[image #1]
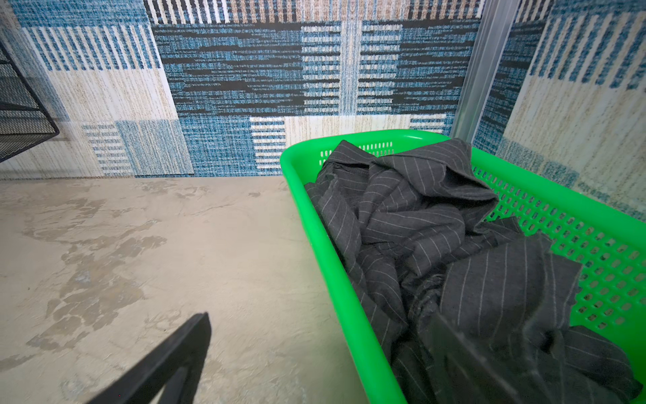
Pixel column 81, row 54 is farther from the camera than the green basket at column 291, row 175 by 14.1 cm.
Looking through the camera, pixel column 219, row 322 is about 22.6 cm away.
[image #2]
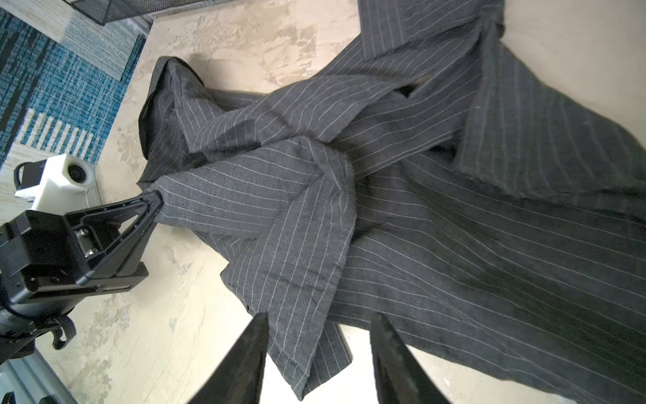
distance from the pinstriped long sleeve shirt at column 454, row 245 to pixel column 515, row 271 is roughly 4.6 cm
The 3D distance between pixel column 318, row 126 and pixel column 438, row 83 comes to 11.6 cm.
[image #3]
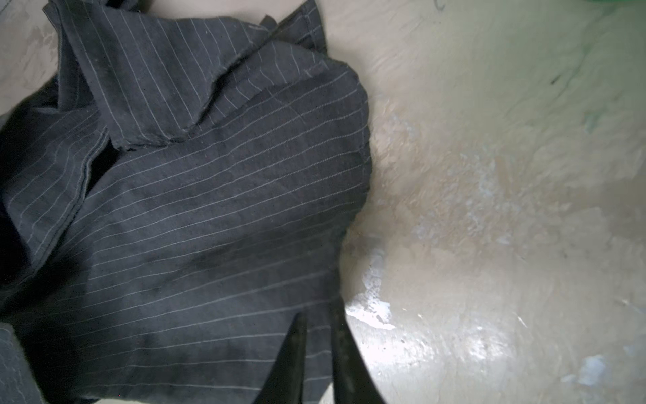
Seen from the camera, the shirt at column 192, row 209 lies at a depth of 18.5 cm.
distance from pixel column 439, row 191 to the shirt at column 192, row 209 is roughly 18.3 cm
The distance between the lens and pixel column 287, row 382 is 6.1 cm.
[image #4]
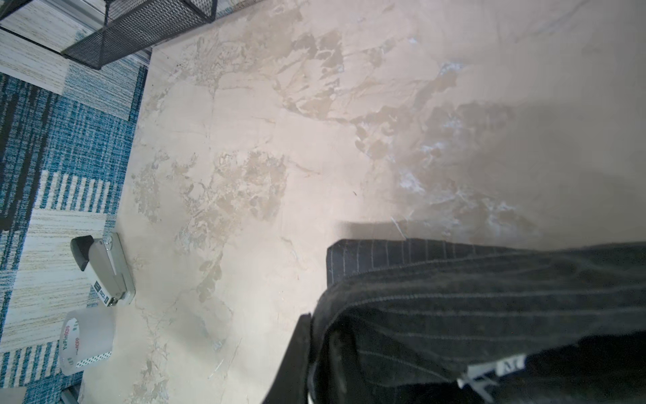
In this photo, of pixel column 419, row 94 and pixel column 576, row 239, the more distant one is pixel column 419, row 94.
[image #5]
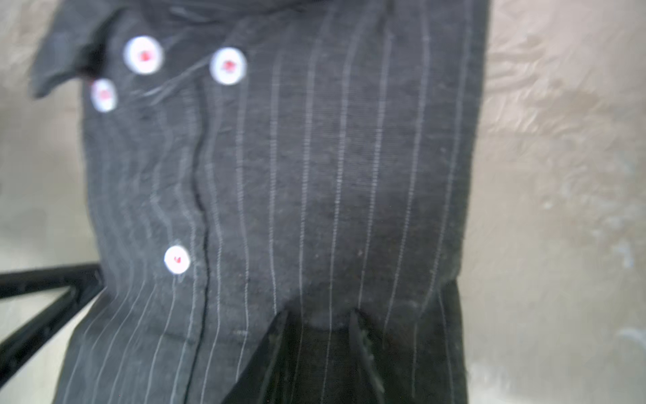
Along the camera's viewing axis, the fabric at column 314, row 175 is 8.8 cm out.
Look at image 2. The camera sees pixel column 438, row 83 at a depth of 20.8 cm.
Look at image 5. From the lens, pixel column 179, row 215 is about 10.0 cm away.
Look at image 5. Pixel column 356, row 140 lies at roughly 8.5 cm from the camera.
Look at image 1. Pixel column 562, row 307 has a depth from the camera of 15.1 cm.
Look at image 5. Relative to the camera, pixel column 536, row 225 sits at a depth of 9.3 cm.
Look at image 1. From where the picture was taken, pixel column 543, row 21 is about 30.1 cm away.
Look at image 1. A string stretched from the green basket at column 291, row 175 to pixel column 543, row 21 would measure 38.6 cm.
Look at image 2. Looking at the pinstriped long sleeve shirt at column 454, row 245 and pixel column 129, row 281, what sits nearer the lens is the pinstriped long sleeve shirt at column 454, row 245.
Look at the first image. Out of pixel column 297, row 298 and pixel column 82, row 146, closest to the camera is pixel column 297, row 298.
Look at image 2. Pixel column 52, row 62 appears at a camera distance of 47.5 cm.
